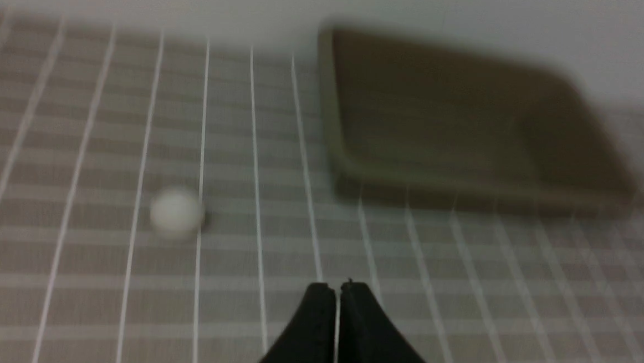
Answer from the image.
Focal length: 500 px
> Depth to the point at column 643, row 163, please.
77.4 centimetres
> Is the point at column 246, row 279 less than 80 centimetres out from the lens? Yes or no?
Yes
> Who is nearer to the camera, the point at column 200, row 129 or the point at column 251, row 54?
The point at column 200, row 129
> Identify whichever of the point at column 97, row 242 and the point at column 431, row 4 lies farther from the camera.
The point at column 431, row 4
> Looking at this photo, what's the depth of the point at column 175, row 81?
57.4 centimetres
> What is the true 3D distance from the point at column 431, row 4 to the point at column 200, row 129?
31.0 centimetres
